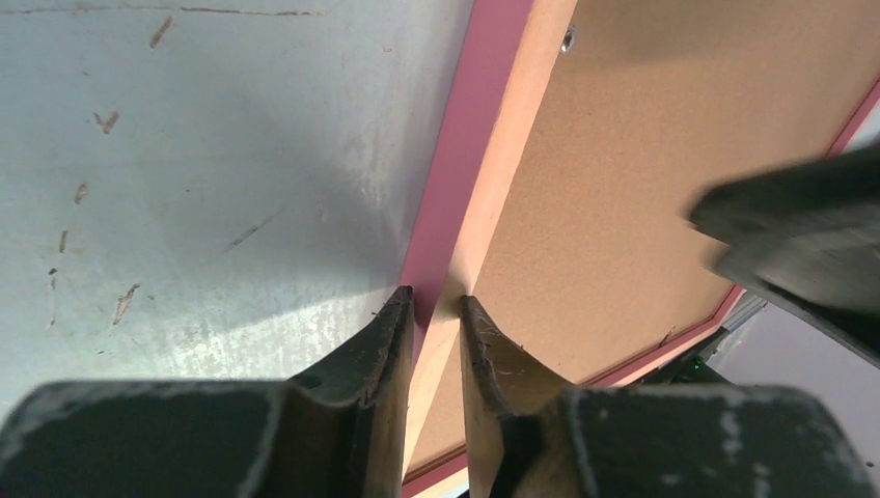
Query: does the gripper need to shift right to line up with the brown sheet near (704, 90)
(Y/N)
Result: Y.
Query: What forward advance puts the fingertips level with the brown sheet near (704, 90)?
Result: 10.2 cm.
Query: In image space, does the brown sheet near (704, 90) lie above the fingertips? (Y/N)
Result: Y.
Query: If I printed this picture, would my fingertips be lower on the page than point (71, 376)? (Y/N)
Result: N.
